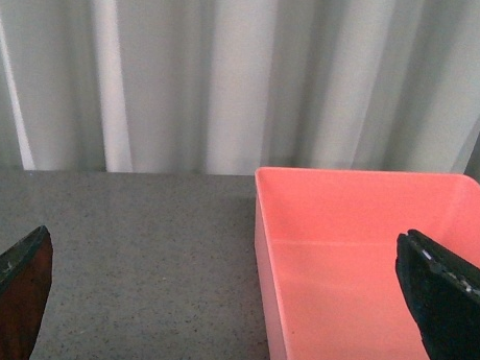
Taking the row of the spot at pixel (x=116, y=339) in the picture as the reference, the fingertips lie above it.
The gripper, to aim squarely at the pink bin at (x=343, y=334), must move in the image down.
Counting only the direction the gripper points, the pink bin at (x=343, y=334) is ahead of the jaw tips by 0.187 m.
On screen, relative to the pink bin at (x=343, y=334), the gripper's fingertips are higher.
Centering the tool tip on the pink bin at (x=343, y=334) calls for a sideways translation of 0.152 m to the right.
